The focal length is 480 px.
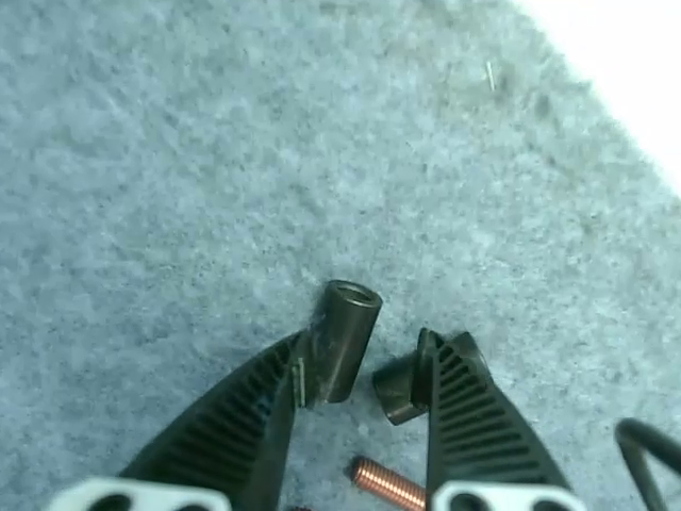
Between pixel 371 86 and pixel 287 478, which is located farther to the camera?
pixel 287 478

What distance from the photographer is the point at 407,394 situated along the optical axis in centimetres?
14.5

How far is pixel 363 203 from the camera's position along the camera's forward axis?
14.6 cm

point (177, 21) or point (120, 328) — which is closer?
point (177, 21)

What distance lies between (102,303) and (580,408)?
0.524 ft

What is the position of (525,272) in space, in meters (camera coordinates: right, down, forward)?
(0.054, 0.005, 0.150)

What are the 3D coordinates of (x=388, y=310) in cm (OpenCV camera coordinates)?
(1.2, 1.7, 15.3)

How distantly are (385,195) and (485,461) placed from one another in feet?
0.273

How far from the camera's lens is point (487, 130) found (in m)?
0.141

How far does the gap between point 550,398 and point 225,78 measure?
14.4 cm

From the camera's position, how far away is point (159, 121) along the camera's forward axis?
0.141 metres

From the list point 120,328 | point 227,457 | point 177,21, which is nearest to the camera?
point 227,457

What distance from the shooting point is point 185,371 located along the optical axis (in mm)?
159

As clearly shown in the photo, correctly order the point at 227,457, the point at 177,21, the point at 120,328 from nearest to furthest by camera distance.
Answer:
the point at 227,457, the point at 177,21, the point at 120,328

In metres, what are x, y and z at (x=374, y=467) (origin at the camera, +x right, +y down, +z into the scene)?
(0.007, 0.071, 0.162)

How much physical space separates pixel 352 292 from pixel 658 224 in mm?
95

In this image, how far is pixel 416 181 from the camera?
0.144 meters

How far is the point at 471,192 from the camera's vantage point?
145 mm

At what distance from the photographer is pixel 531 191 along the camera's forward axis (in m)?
0.145

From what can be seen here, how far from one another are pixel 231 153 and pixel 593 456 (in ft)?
0.511

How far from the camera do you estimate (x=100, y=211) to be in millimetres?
147

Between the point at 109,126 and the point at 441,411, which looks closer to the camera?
the point at 441,411
